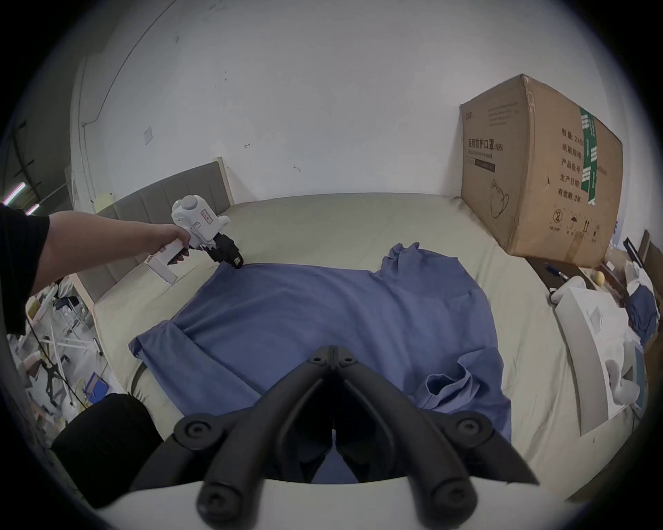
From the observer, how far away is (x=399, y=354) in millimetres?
244

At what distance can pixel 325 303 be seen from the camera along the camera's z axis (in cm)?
35.0

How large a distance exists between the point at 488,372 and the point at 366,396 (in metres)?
0.233

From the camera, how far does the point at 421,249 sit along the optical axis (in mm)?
430

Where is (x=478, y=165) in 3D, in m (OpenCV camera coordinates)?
(0.601, -0.408, 0.589)

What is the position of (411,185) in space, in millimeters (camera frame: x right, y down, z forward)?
(431, -430, 940)

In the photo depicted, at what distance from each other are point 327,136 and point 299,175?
294 mm

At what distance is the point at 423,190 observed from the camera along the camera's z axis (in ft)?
3.064

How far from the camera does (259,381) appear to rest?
9.11 inches

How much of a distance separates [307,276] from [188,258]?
1.744 feet

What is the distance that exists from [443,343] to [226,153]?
1.569 meters

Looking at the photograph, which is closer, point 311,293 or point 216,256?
point 311,293

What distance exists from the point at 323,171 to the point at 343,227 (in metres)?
0.596

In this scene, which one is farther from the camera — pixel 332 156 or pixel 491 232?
pixel 332 156

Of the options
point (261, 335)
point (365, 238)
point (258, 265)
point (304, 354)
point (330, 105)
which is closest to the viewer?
point (304, 354)

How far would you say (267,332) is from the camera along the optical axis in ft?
1.007

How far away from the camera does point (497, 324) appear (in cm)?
24.3

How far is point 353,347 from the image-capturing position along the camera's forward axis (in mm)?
267

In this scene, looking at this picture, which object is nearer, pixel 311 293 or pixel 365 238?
pixel 311 293

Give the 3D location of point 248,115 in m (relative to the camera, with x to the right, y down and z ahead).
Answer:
(-0.522, -0.952, 0.934)

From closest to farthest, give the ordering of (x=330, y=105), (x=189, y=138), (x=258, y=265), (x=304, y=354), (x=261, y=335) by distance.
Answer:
(x=304, y=354) < (x=261, y=335) < (x=258, y=265) < (x=330, y=105) < (x=189, y=138)

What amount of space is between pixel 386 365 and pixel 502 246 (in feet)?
1.698

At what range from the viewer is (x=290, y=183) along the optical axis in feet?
3.763
